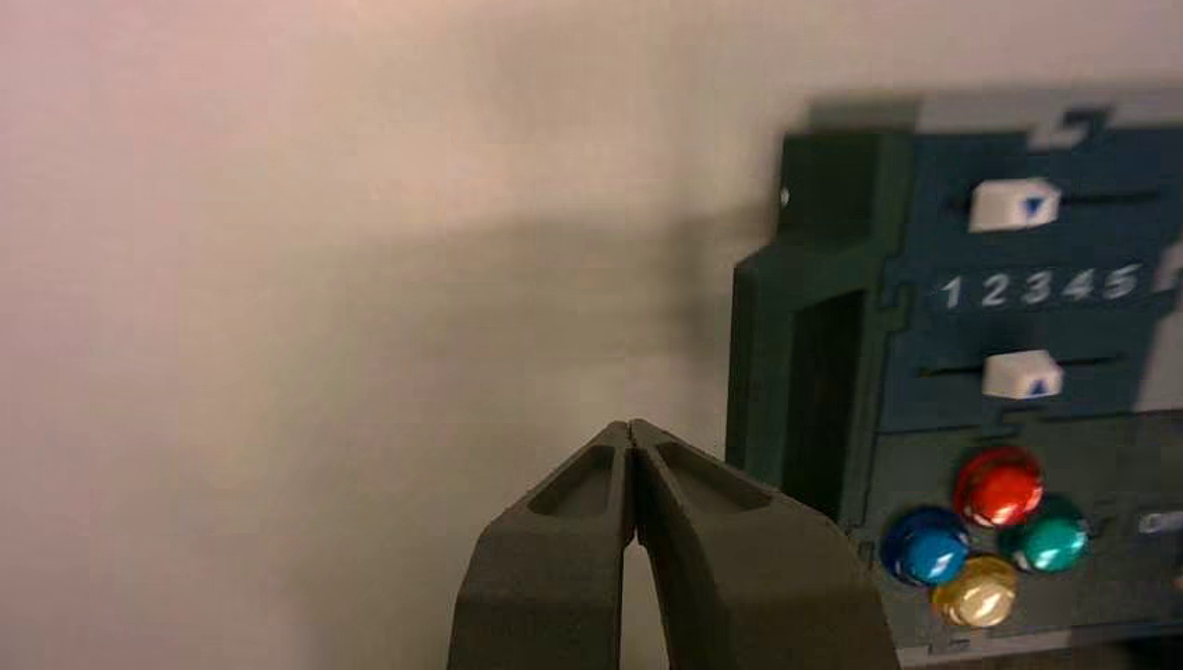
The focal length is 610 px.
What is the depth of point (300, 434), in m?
0.298
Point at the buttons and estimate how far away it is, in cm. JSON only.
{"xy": [1000, 486], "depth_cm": 21.9}
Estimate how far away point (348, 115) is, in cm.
25.2
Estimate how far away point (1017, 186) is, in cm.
19.0
